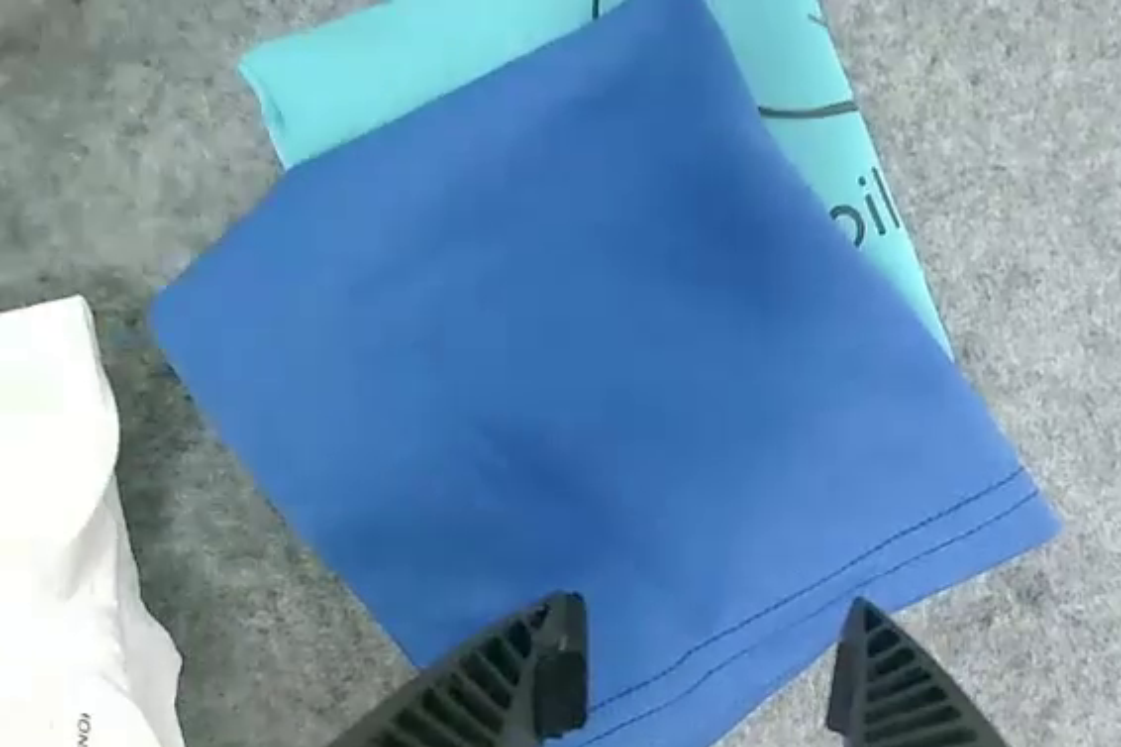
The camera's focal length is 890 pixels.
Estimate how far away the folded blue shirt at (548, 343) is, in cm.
20.8
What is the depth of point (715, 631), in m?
0.215
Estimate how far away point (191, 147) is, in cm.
22.6
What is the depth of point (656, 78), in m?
0.216
